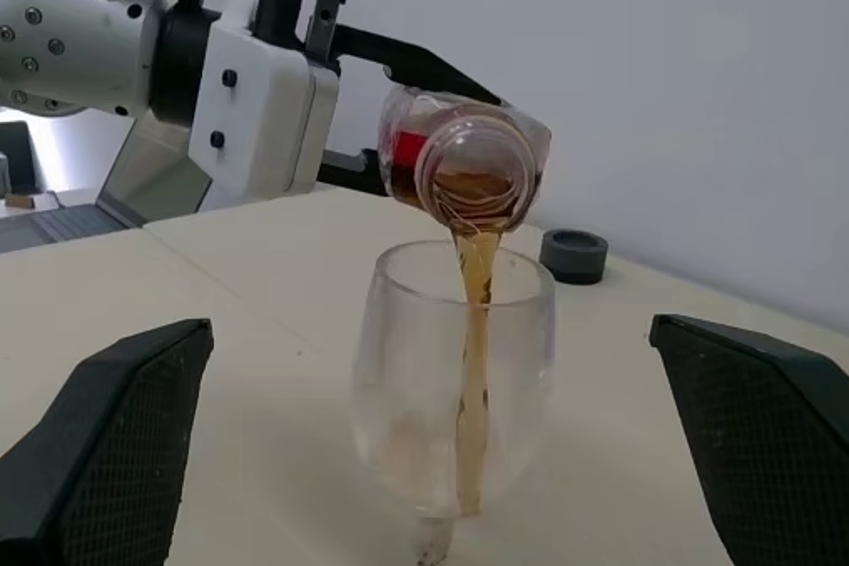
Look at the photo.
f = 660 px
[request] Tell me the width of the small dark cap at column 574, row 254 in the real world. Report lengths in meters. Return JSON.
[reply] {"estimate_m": 0.064}
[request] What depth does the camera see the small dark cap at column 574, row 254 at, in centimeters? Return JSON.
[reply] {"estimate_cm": 65.5}
